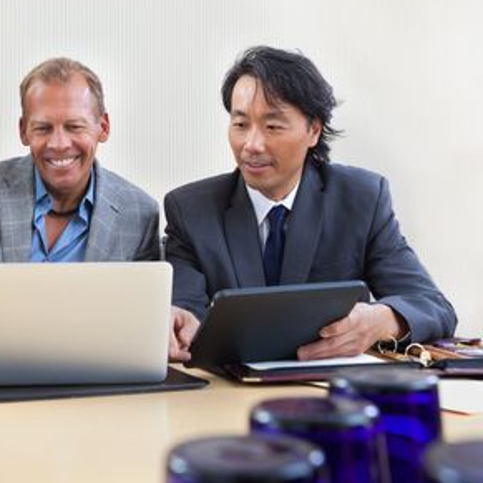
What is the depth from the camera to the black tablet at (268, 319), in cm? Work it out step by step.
Opposite edges: (205, 317), (368, 300)
Actual size parallel to the image plane ≈ 28.4 cm
Size in the image = √((368 − 205)² + (317 − 300)²) = 164 px
Focal length ≈ 910 px
Depth = focal length × actual size ÷ size in the image = 910 × 28.4 ÷ 164 = 157.6 cm
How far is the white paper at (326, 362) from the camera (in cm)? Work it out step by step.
Opposite edges: (245, 366), (383, 358)
Actual size parallel to the image plane ≈ 25.0 cm
Size in the image = √((383 − 245)² + (366 − 358)²) = 138 px
Depth = focal length × actual size ÷ size in the image = 910 × 25.0 ÷ 138 = 164.9 cm
